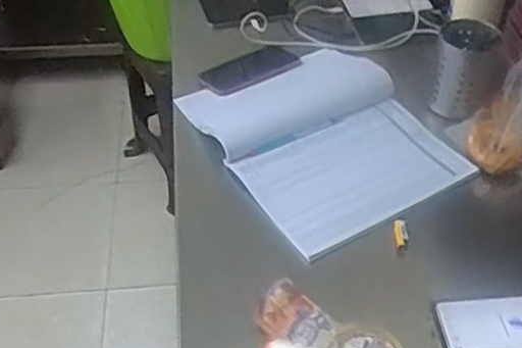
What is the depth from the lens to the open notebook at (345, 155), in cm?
99.3
